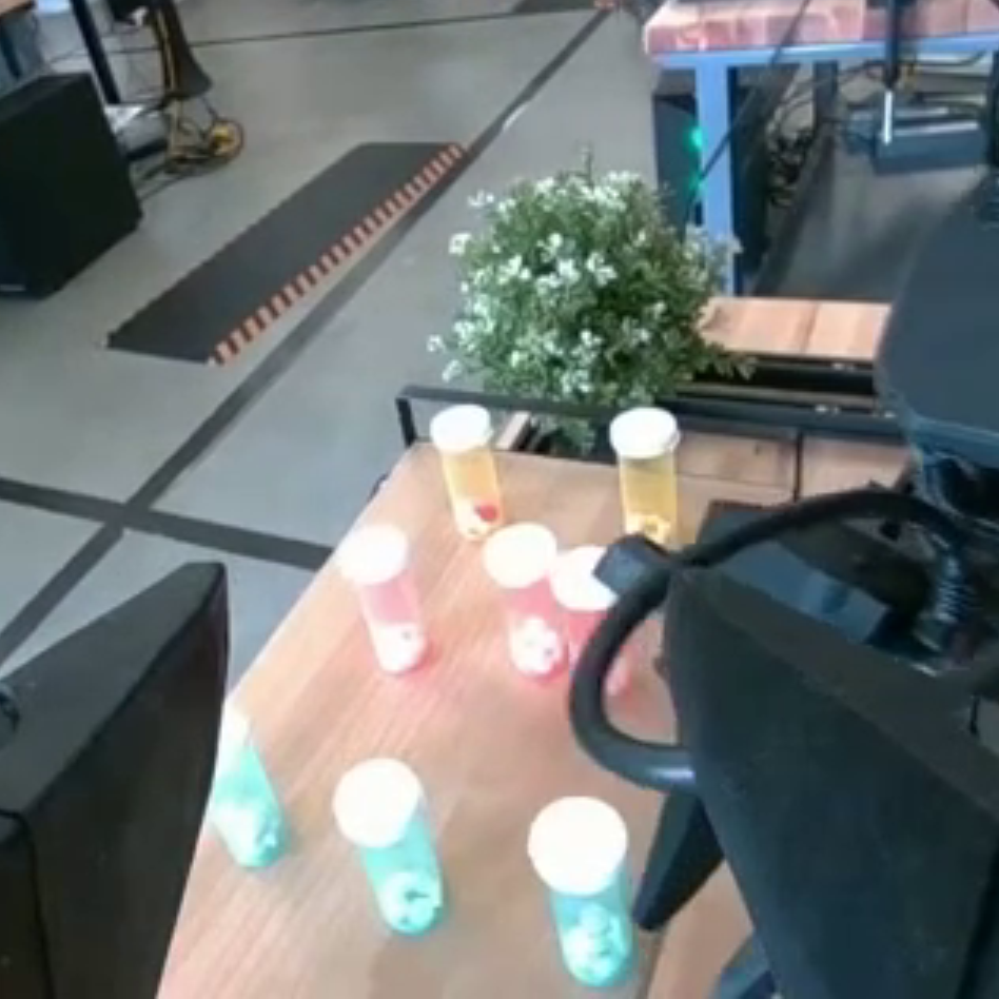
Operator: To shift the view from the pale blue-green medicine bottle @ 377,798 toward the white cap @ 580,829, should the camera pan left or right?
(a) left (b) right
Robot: b
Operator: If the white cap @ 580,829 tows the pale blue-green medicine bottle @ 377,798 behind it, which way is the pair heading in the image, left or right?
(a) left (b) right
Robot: b
